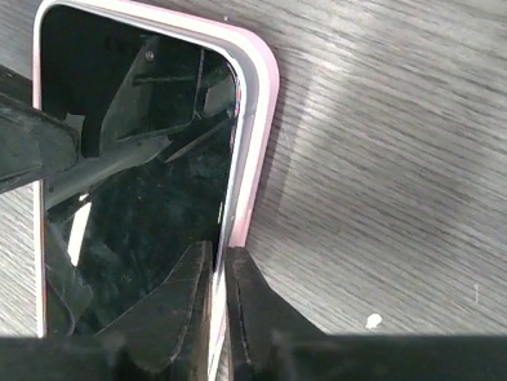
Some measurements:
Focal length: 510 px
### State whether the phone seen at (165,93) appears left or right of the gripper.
left

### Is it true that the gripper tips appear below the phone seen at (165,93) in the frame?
yes

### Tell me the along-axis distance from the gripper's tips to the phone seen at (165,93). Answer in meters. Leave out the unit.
0.034

